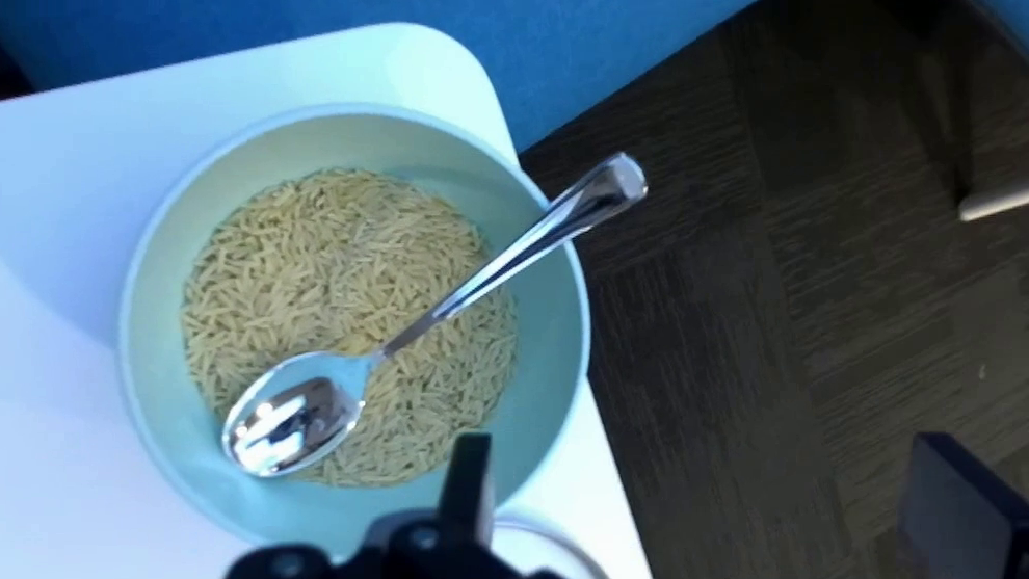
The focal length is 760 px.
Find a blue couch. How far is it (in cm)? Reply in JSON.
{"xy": [562, 50], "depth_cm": 53.8}
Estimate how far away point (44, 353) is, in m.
0.277
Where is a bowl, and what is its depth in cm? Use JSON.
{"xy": [377, 138], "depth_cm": 25.6}
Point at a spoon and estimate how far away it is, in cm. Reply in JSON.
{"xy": [294, 414], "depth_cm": 26.5}
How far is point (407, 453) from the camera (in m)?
0.298
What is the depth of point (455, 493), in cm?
13.0
